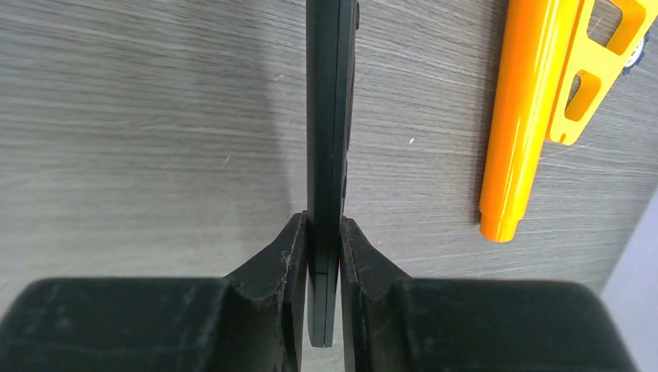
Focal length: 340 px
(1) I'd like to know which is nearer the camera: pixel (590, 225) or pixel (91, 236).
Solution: pixel (91, 236)
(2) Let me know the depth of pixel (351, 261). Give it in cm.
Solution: 9.3
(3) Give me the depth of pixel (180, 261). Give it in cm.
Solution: 17.8
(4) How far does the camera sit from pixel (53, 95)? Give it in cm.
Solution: 13.1
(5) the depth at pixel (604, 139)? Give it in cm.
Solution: 30.9
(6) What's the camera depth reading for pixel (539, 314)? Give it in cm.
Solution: 3.3
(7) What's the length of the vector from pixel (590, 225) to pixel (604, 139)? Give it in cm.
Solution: 10.1
